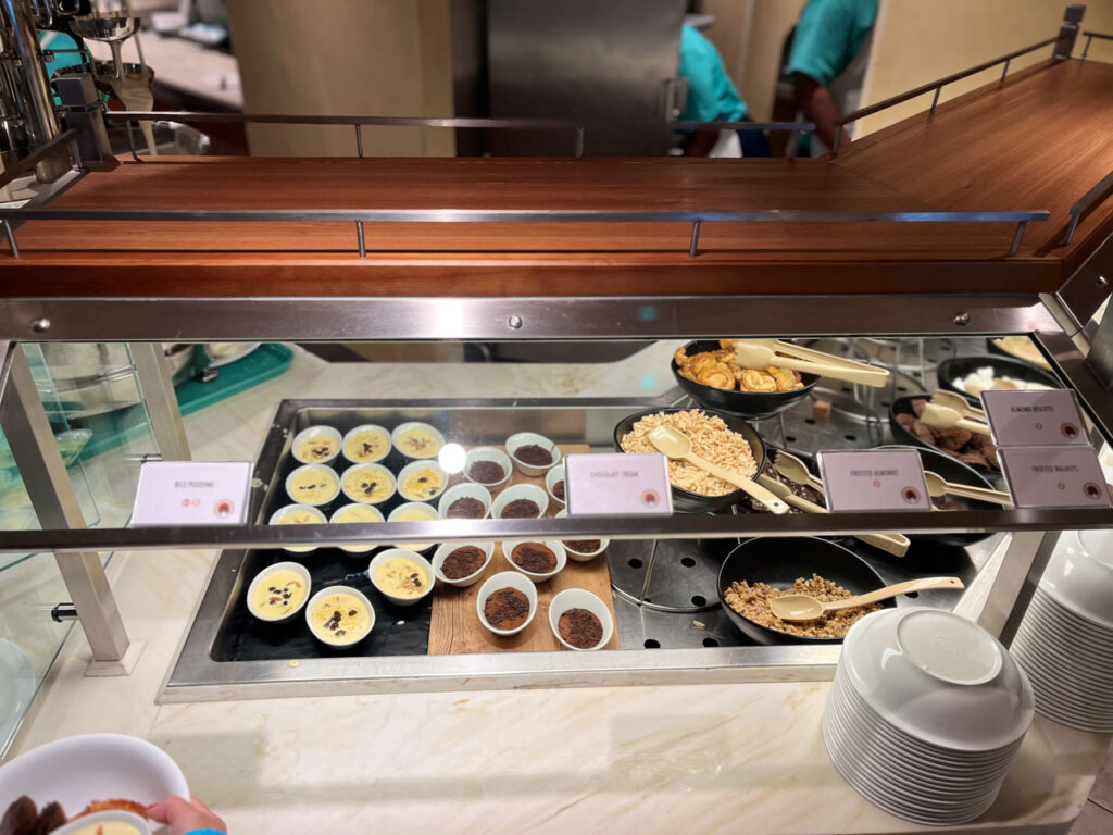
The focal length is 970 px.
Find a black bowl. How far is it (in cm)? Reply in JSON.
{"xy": [786, 572], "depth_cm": 123.2}
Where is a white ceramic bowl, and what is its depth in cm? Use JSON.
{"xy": [937, 678], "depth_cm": 92.9}
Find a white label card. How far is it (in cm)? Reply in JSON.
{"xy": [191, 494], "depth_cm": 87.1}
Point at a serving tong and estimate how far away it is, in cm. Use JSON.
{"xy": [805, 362], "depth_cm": 121.5}
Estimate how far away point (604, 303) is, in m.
0.896
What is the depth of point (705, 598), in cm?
119.4
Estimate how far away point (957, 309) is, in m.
0.921
